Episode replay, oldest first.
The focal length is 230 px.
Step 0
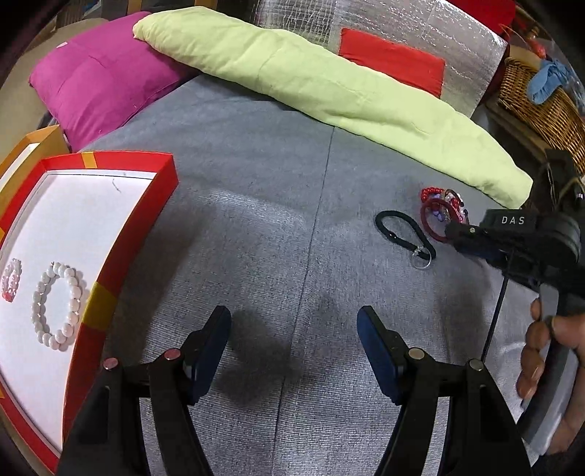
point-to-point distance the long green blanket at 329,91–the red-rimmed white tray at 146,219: 0.292 m
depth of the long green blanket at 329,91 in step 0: 0.264 m
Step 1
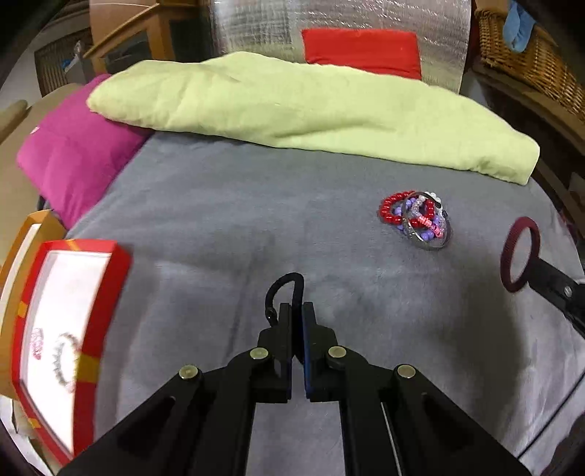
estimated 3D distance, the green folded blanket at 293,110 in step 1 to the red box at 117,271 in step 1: 0.286 m
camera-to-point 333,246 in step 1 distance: 0.198 m
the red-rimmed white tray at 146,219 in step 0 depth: 0.136 m
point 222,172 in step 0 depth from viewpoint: 0.198 m
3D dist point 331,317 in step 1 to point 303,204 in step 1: 0.124 m
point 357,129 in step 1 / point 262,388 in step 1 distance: 0.323 m
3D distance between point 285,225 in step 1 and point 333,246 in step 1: 0.051 m
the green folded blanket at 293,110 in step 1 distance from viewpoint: 0.261 m
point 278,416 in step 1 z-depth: 0.119 m
